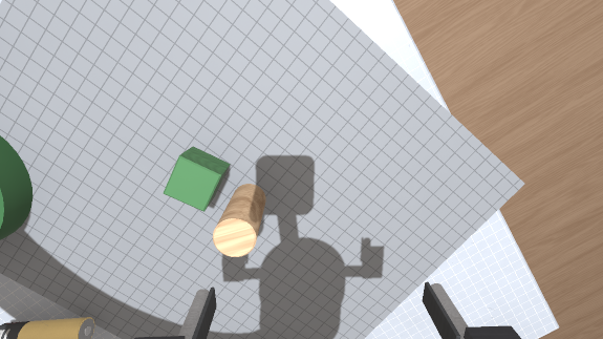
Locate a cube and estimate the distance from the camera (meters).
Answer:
(196,178), 0.206 meters

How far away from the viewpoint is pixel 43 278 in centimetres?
26.1

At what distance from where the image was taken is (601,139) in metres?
1.192

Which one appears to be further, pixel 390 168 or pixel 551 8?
pixel 551 8

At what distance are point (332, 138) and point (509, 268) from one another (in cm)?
20.0

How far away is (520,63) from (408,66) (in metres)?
1.196

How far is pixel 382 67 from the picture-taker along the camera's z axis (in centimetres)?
21.6

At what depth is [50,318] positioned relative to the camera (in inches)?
10.79

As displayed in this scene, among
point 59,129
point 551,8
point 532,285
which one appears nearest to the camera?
point 59,129

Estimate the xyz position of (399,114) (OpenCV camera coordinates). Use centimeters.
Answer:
(7.4, -4.1, 22.6)

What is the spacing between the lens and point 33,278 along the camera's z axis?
0.261 meters

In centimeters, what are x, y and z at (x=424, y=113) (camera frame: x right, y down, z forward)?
(9.3, -4.2, 22.6)

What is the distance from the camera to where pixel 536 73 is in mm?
1113

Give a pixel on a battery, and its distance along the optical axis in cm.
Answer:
[42,334], 25.5 cm

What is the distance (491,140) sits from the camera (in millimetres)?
1185

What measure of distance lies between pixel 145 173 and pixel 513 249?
0.314m

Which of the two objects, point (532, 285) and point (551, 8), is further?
point (551, 8)

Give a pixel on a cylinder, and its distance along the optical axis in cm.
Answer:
(240, 221), 18.0 cm

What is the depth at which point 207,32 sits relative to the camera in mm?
207

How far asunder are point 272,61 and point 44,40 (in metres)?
0.153
